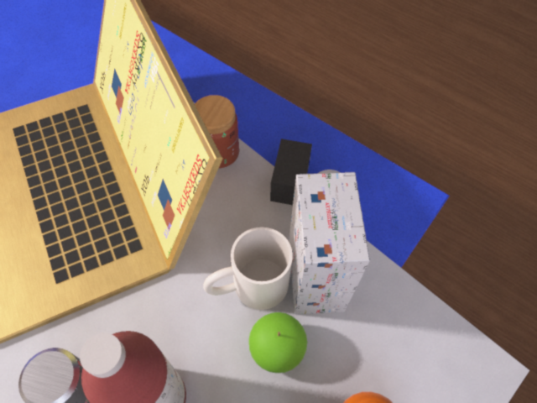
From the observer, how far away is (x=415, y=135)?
69.87 inches

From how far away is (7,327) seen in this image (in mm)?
581

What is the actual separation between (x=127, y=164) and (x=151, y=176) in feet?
0.306

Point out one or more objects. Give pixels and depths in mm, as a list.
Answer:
- box (326, 242): 475 mm
- block (288, 169): 651 mm

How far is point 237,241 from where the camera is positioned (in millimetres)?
553

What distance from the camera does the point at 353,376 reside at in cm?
57.0

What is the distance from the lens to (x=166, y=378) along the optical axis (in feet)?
1.442

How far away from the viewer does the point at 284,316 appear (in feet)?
1.809

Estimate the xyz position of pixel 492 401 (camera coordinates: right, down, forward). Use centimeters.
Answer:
(25.4, 22.6, 55.9)

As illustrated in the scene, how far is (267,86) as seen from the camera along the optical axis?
1880 mm

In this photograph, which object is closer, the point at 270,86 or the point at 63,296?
the point at 63,296

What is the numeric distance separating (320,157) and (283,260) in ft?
0.629

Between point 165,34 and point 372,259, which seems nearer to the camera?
point 372,259

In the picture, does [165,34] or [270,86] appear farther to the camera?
[270,86]

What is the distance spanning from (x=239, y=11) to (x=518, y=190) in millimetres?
1296

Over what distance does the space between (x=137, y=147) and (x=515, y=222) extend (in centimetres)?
137.6

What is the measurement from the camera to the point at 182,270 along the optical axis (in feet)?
2.071

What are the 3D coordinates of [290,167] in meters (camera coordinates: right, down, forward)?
(0.029, -0.045, 0.652)
